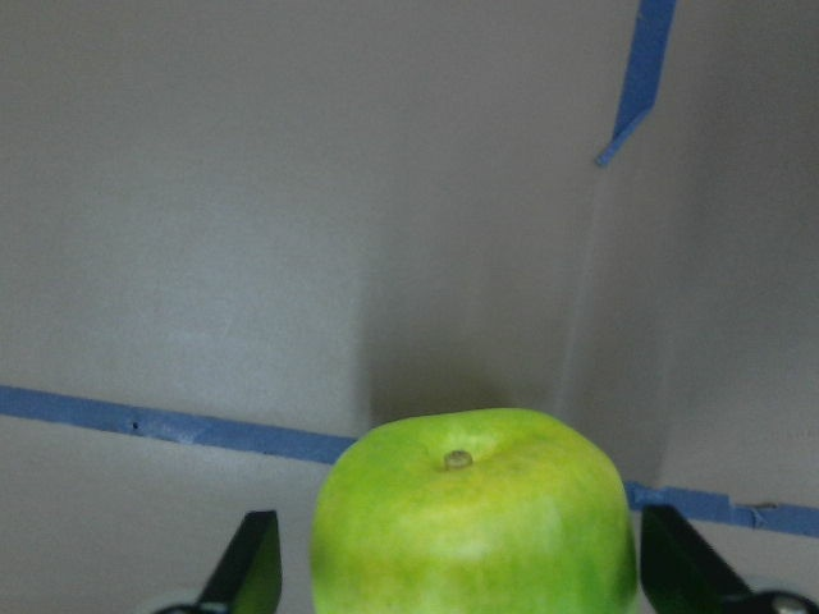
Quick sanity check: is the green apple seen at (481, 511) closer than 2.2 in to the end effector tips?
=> yes
